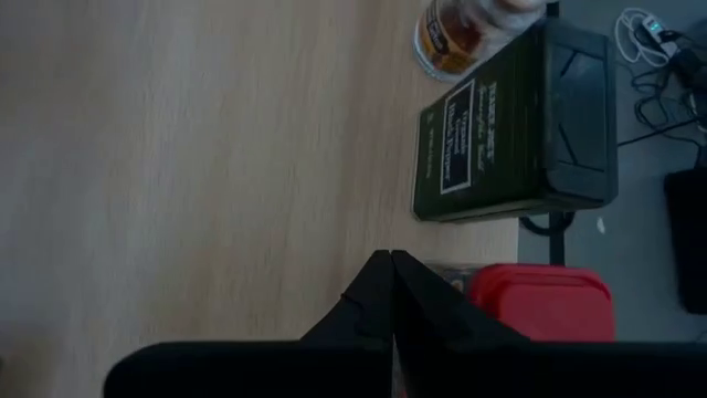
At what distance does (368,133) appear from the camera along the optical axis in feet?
0.57

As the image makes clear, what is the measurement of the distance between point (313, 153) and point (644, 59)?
2092 mm

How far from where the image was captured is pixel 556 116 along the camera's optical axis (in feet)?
0.34

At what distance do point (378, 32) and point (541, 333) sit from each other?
15.5 cm

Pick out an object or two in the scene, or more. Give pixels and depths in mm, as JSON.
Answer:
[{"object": "red tin", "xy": [540, 301], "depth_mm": 96}]

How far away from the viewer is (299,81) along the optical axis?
16.8 cm

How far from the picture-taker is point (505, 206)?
0.12 m

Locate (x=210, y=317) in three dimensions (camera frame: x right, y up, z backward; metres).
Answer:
(-0.059, -0.047, -0.144)

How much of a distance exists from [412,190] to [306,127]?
59mm

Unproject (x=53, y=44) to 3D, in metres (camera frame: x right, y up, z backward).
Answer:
(-0.123, 0.063, -0.143)

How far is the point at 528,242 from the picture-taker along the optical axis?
1.30 meters

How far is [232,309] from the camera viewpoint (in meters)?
0.15

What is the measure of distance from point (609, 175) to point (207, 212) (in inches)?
5.70

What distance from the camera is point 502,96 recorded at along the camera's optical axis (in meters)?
0.12

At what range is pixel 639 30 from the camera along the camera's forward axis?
165.8 centimetres

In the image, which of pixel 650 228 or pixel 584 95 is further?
pixel 650 228

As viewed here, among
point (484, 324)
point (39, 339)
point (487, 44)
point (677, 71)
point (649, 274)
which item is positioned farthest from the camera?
point (677, 71)

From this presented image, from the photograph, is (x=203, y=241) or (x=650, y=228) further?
(x=650, y=228)
